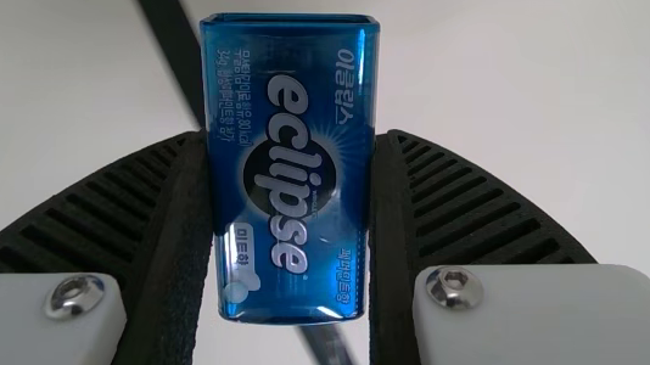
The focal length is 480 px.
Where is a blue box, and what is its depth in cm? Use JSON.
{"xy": [290, 78], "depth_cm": 10.2}
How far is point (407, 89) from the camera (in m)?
0.21
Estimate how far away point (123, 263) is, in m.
0.07
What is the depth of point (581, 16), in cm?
20.5
